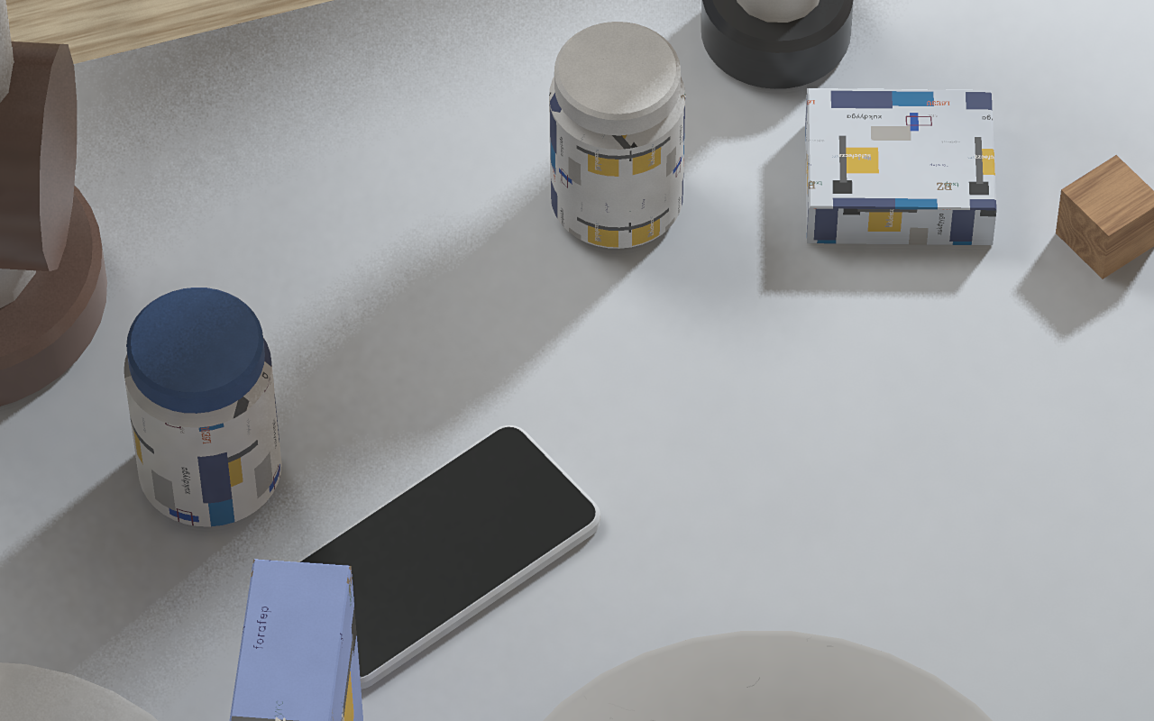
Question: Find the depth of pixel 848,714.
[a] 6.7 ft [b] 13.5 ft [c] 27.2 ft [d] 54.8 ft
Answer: [a]

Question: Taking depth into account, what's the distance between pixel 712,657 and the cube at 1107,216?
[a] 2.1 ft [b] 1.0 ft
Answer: [b]

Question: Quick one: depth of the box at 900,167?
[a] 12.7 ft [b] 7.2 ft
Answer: [b]

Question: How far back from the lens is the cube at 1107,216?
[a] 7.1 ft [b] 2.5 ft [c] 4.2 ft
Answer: [a]

